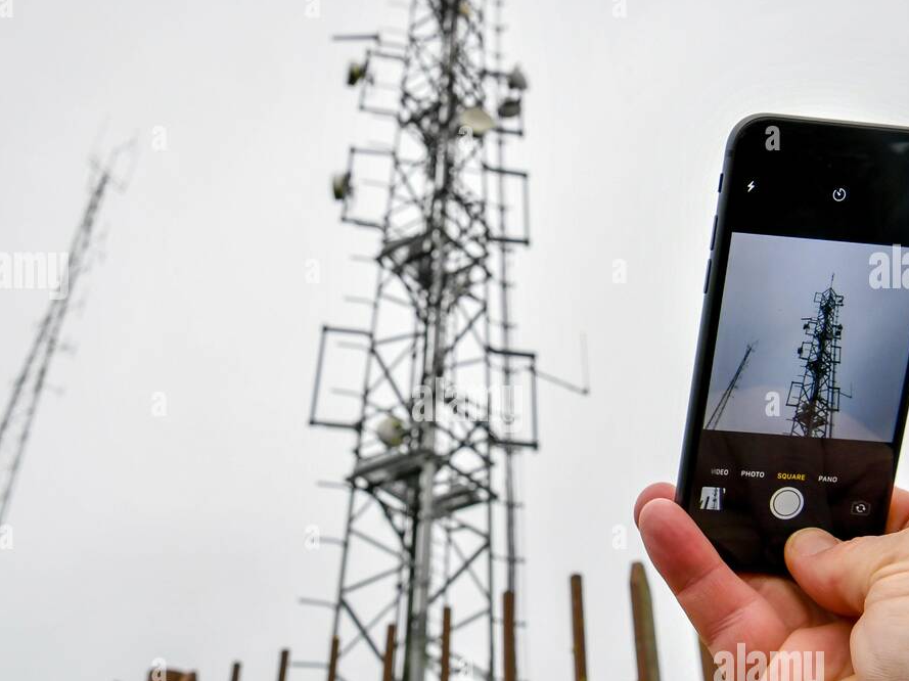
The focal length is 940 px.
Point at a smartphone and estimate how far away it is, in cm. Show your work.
Position in the image: (808, 330)
Endpoints: (760, 570), (852, 127)
Span in pixels = √((852 - 760)² + (570 - 127)²) = 452 px
True span ≈ 13.2 cm
Distance from the camera = focal length × true span / span in pixels = 940 × 13.2 / 452 = 27.5 cm
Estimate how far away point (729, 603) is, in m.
0.267
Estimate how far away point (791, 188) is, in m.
0.272
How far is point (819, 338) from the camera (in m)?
0.277
